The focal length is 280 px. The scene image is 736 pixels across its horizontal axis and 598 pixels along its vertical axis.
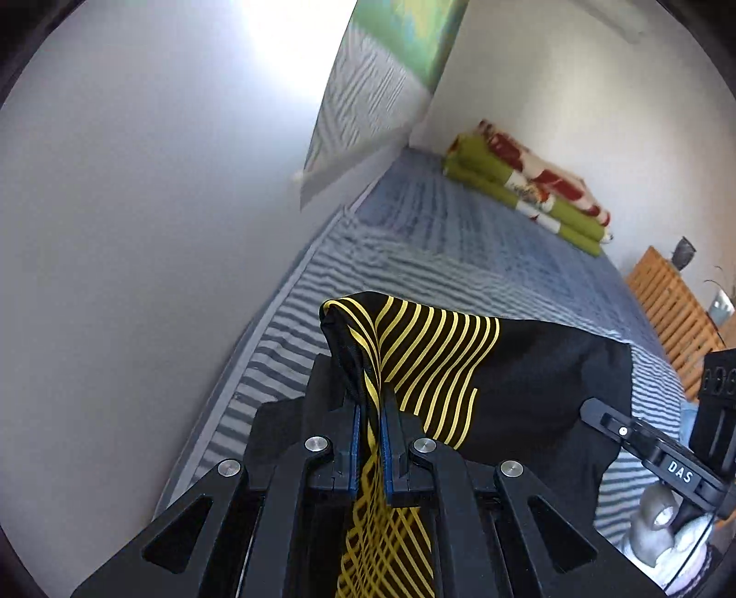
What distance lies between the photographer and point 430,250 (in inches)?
26.29

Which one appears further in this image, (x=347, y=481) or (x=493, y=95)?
(x=493, y=95)

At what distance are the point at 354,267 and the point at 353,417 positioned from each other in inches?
17.52

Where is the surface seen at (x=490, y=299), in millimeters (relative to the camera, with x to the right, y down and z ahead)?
(266, -33, 586)

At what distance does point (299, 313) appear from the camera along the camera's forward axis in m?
0.415

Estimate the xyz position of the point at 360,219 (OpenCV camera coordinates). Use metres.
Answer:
(-0.022, -0.234, 0.675)

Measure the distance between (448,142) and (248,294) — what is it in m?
1.506

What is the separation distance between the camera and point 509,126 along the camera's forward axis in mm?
1094

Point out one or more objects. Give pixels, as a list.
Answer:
- white wall (138, 253)

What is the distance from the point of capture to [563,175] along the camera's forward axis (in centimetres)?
107.1

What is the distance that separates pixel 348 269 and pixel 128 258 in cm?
40.4

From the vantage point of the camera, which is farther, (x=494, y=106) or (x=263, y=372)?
(x=494, y=106)

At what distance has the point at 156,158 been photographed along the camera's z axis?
0.109 m

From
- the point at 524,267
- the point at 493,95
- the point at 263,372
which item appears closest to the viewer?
the point at 263,372

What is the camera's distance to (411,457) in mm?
72

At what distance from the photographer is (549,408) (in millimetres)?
186

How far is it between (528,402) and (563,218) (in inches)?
53.72

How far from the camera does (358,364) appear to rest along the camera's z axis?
10.7cm
